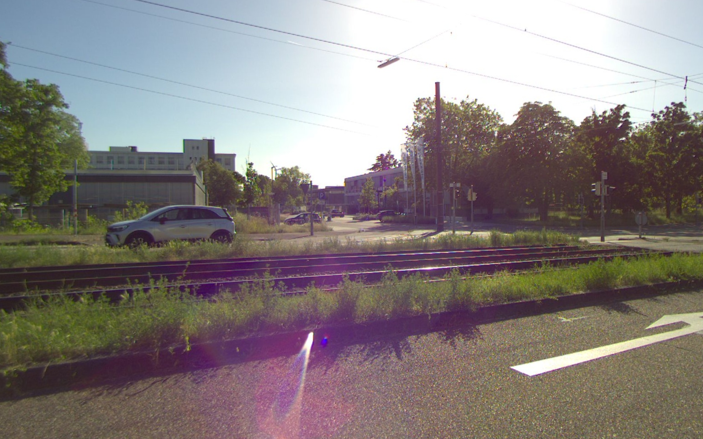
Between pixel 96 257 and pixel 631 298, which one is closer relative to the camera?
pixel 631 298

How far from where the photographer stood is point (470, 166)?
57408mm

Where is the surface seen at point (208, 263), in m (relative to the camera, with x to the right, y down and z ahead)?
(-3.45, 1.02, 11.12)

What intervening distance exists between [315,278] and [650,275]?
644 cm

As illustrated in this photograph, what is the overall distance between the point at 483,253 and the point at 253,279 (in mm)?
7596

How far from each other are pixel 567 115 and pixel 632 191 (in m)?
15.2

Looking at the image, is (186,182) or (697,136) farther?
(697,136)

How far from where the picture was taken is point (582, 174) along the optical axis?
44511 millimetres

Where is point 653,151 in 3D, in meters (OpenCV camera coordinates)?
(31.53, -6.82, 45.34)

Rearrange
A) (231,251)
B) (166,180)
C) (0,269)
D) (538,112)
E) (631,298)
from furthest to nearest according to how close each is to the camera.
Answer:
(538,112)
(166,180)
(231,251)
(0,269)
(631,298)

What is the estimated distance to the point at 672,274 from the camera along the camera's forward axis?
8.46 m

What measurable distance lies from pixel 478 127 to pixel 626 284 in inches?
2193

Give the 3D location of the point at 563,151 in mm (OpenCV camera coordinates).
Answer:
(21352, -6618, 44131)

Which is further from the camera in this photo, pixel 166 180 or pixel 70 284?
pixel 166 180

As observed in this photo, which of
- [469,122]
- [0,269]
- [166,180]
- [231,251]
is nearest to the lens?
[0,269]

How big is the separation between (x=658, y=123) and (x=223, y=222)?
5441 cm

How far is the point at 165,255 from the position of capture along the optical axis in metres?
11.6

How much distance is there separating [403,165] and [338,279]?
2014 inches

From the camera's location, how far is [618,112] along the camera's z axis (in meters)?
45.4

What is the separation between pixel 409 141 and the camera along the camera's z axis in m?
56.7

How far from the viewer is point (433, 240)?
628 inches

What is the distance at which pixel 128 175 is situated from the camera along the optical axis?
142ft

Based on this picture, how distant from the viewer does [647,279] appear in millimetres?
8027
